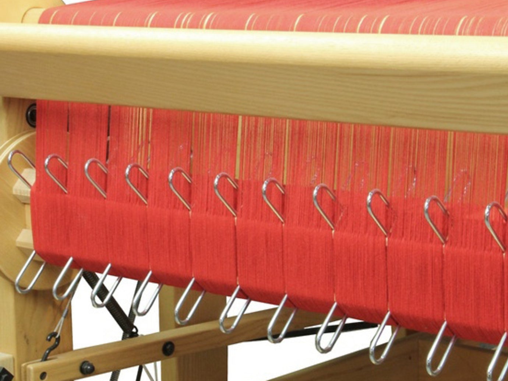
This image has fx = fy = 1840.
### Measure the width of the metal s-hook at (435, 349) from the image.
That'd be about 0.02 m.

### How far does the metal s-hook at (435, 349) lie from the point of view of this shot?
Roughly 1.64 m from the viewpoint.

